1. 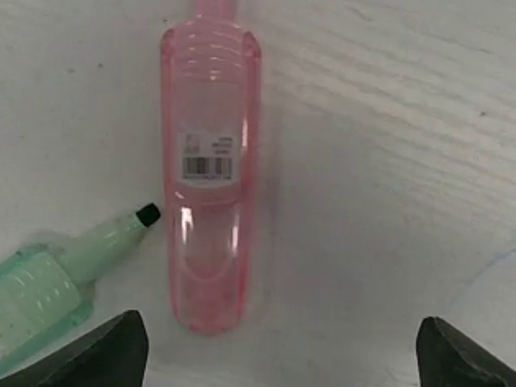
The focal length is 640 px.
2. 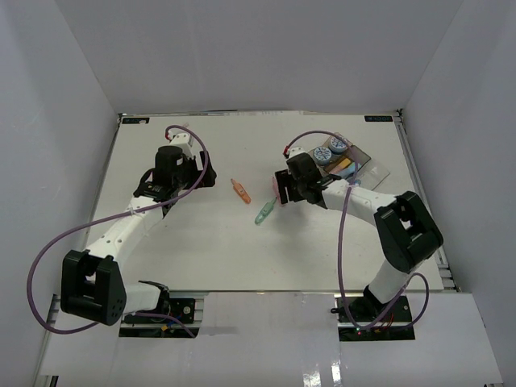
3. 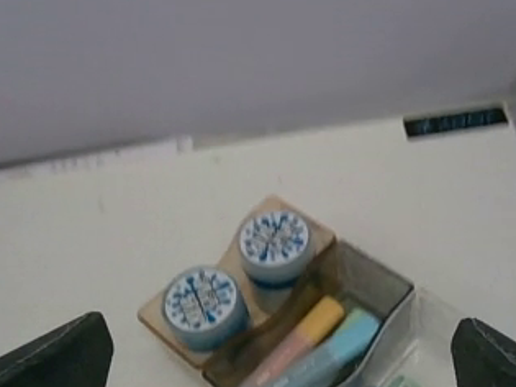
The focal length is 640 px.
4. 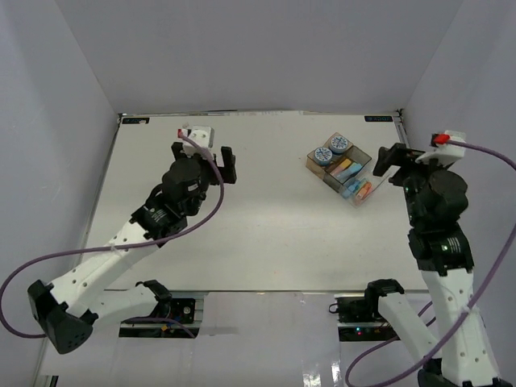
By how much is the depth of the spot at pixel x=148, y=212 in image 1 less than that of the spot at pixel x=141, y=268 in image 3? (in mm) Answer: 451 millimeters.
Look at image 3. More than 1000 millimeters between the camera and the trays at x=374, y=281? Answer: No.
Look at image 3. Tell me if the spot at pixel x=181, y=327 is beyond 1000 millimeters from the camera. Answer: No.
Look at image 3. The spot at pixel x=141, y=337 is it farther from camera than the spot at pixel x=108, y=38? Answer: No.
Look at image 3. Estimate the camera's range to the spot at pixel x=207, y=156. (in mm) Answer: 726 millimeters.
